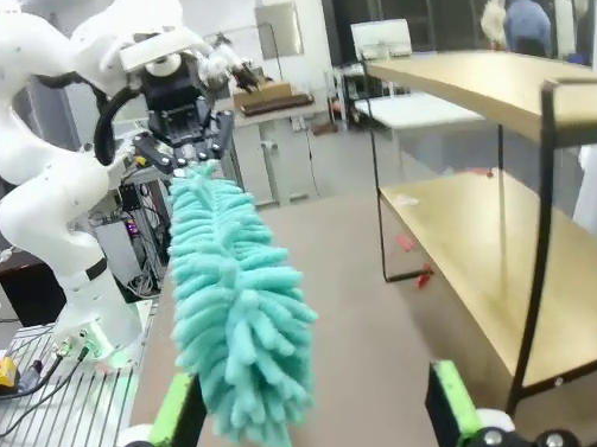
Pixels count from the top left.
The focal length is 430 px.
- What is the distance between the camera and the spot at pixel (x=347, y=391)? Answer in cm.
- 48.3 cm
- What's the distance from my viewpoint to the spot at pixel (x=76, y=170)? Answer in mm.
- 762 mm
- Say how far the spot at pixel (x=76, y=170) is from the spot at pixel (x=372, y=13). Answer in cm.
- 615.5 cm
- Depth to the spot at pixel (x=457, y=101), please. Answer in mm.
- 297 mm
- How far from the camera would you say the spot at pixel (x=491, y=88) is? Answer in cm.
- 27.3 cm
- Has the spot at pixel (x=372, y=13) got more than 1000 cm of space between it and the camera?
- nope
